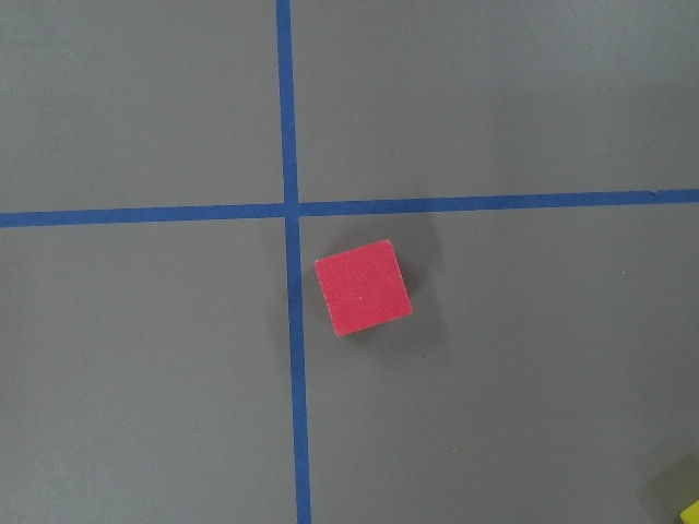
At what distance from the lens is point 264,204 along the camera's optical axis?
0.356m

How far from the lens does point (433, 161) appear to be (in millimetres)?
363

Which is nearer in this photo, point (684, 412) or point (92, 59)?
point (92, 59)

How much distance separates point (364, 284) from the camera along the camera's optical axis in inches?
12.21

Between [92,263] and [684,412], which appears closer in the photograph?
[92,263]

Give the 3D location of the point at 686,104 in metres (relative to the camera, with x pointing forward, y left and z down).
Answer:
(0.372, -0.249, -0.118)

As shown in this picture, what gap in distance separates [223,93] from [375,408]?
24.7 centimetres

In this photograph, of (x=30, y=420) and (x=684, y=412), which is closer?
(x=30, y=420)

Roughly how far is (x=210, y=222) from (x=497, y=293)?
211 mm

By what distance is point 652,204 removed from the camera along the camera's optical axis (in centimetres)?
37.1

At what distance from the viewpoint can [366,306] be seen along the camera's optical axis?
1.016 feet

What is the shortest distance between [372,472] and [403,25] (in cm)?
32.0

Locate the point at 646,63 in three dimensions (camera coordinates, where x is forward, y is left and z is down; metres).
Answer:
(0.370, -0.218, -0.147)

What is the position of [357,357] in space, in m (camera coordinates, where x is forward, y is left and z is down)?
(0.362, -0.006, 0.067)

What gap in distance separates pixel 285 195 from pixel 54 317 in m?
0.181

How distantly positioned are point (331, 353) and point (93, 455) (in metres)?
0.180

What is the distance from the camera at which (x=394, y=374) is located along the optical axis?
363 mm

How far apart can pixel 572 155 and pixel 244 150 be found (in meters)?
0.236

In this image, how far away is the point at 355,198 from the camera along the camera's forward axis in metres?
0.360

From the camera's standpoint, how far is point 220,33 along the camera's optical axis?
1.162 ft

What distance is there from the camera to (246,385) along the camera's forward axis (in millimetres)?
357
